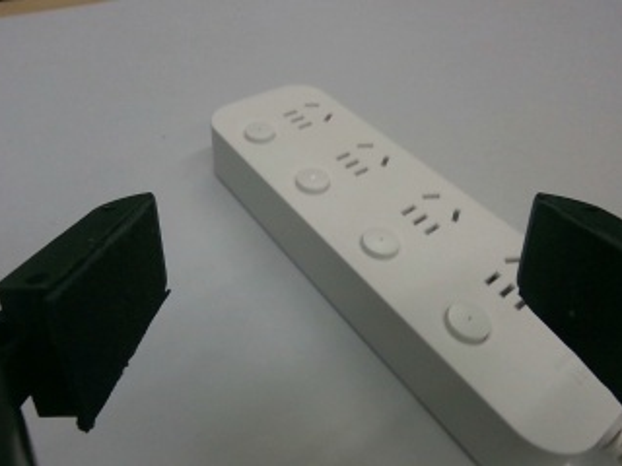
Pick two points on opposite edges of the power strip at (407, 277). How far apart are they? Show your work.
True size ≈ 7.4 cm
Endpoints: (353, 327), (484, 209)
Size in pixels = √((484 − 353)² + (327 − 209)²) = 176 px
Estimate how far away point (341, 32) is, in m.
0.367
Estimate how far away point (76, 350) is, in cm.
6.7
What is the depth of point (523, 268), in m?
0.095
